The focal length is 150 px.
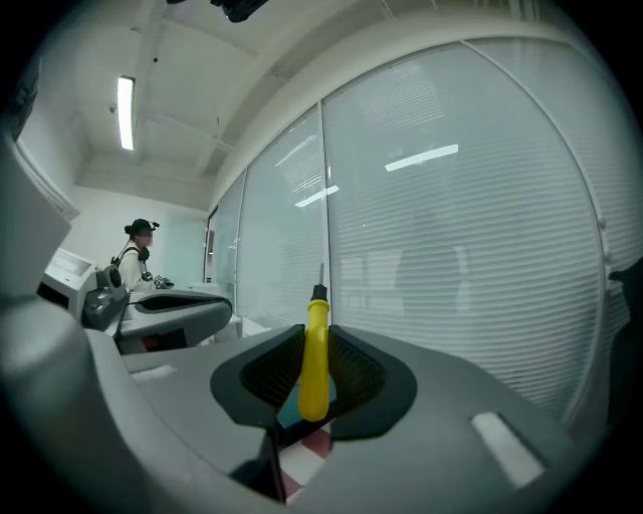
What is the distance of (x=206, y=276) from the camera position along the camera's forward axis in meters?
2.50

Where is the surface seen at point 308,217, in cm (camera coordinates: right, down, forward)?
(-6.3, -18.4, 75.2)

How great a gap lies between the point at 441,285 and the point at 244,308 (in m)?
1.31

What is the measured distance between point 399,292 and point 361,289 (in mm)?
139

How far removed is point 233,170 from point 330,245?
212.1 cm

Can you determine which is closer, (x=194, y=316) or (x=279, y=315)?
(x=194, y=316)

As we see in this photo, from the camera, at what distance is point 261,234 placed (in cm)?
105.0

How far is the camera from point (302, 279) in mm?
738

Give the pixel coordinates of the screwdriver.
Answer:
(313, 351)

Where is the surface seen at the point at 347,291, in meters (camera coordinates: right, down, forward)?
(0.101, 0.149, 0.581)

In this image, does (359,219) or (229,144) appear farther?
(229,144)

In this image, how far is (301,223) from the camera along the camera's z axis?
0.78 meters

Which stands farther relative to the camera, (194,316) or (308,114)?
(308,114)

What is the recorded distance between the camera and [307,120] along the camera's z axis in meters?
0.88

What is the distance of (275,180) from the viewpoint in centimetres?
101.8

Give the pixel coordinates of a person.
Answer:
(137, 251)

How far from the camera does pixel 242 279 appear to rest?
3.948 feet

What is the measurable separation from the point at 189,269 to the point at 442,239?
11.908ft

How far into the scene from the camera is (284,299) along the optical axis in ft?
2.66
